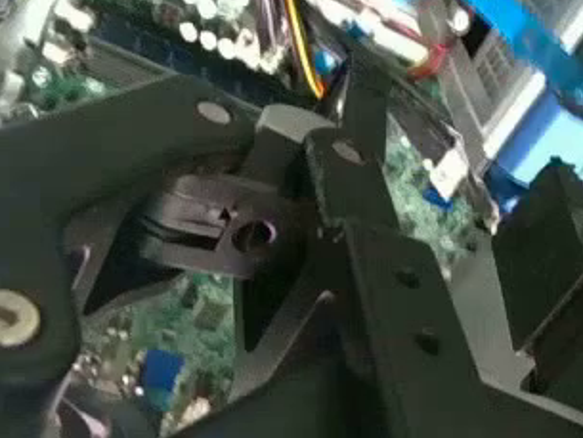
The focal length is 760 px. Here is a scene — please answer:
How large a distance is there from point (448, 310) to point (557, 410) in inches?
0.74

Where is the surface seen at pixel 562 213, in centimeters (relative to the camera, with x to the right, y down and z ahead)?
(4.9, -0.1, 13.2)

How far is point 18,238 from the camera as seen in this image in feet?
0.25

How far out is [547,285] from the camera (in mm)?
125

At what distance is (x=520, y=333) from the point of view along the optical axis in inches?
4.95

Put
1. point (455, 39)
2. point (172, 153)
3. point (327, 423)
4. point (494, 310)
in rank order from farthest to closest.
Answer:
point (494, 310), point (455, 39), point (172, 153), point (327, 423)

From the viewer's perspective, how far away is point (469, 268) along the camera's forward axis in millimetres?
395

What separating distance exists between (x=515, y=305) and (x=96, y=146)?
77mm

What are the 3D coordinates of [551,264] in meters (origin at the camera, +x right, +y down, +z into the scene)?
(0.045, 0.008, 0.127)

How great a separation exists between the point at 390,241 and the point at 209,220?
27mm

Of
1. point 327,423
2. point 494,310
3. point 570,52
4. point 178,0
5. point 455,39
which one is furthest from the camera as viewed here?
point 494,310

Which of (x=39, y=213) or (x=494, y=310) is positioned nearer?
(x=39, y=213)

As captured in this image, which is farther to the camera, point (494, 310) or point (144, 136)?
point (494, 310)

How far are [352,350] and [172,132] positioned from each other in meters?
0.04

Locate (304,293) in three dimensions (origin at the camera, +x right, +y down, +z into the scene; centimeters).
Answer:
(0.2, 1.0, 10.0)

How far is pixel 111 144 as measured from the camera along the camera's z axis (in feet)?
0.31

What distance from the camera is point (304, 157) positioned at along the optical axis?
0.11 metres

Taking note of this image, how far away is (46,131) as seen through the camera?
0.09m

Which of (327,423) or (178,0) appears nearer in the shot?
(327,423)

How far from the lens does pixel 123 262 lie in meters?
0.10

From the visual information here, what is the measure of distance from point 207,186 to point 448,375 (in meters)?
0.04

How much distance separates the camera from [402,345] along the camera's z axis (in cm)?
7.7

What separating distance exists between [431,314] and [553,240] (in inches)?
2.25
